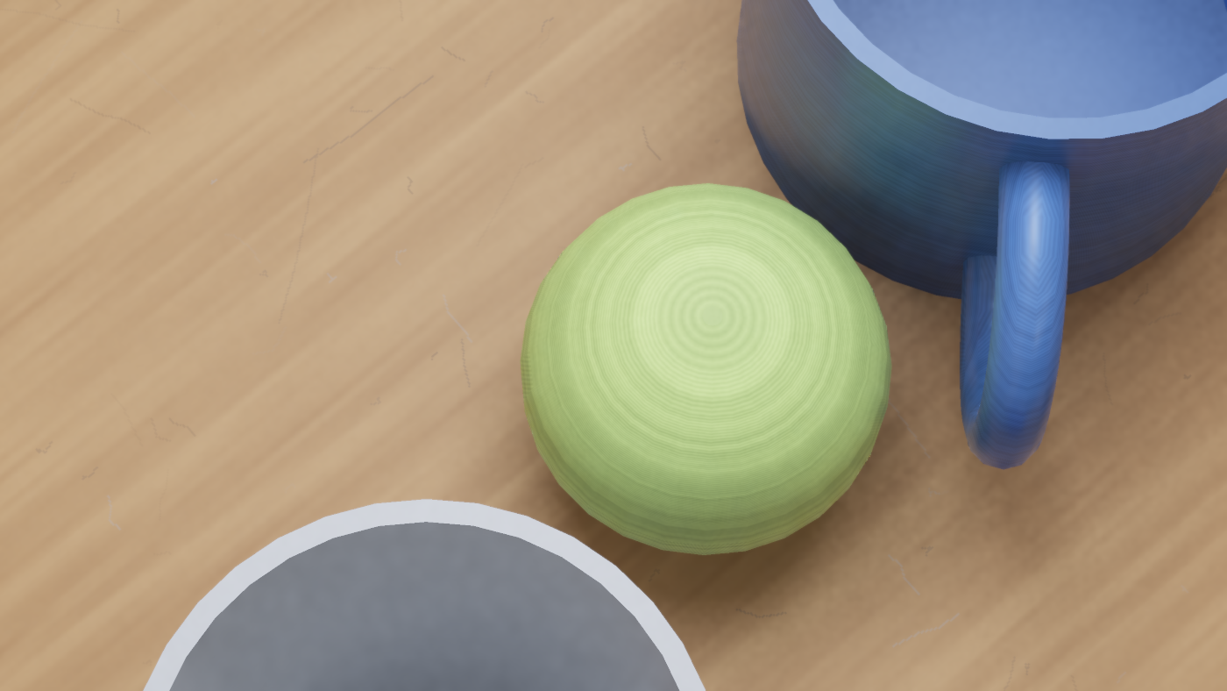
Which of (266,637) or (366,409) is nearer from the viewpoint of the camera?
(266,637)

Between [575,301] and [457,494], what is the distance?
5.3 cm

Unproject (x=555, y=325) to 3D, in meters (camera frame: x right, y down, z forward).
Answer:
(-0.008, -0.003, 0.452)

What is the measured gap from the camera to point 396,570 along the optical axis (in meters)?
0.42

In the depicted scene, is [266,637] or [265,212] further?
[265,212]

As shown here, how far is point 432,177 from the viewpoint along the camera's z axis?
1.653 feet

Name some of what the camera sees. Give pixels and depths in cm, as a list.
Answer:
- mug (976, 162): 44.0 cm

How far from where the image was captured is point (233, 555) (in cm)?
48.6

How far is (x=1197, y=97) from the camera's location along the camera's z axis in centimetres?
42.8

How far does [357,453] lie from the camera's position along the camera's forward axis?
49.1 centimetres

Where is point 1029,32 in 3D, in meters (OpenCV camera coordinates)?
(0.067, -0.050, 0.507)

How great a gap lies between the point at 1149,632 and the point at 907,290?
0.214 ft

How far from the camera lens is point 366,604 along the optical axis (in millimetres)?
432

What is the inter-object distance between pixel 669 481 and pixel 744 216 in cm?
4.0

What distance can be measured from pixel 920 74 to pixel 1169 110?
3.24 inches

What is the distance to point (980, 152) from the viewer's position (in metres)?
0.44

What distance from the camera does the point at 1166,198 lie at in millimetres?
467
